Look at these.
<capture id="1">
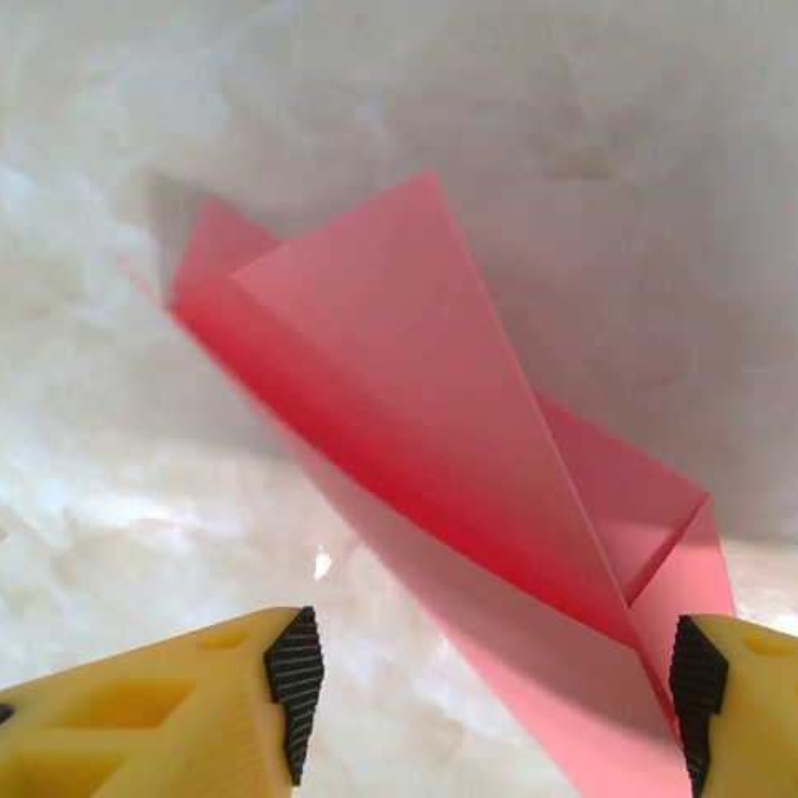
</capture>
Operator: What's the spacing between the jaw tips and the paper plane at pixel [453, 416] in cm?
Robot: About 3.8 centimeters.
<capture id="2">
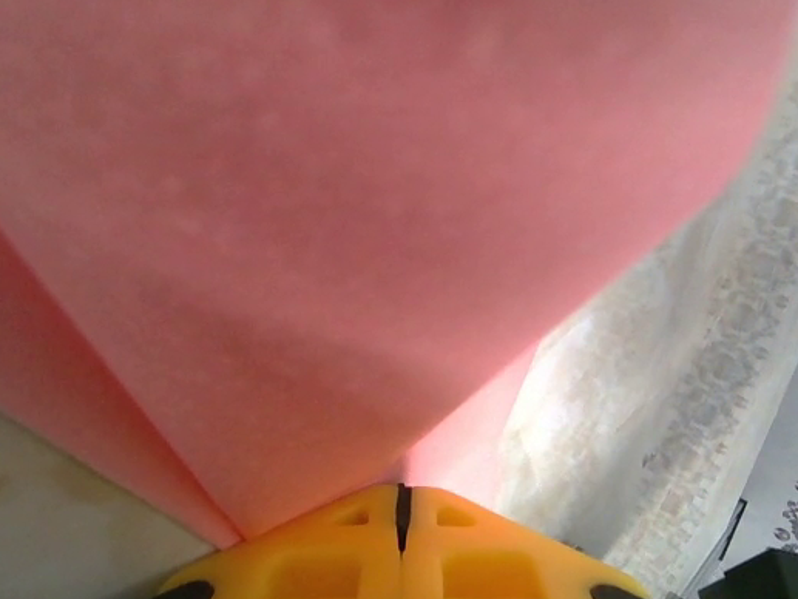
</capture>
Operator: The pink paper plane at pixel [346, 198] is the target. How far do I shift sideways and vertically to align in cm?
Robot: Move the gripper 0.6 centimeters left and 5.2 centimeters up.
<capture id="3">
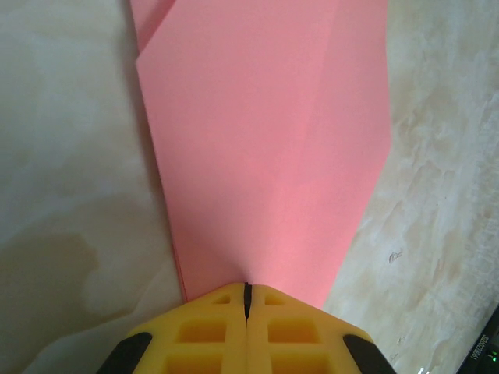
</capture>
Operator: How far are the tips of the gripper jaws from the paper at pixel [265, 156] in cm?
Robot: 4.5 centimeters, roughly.
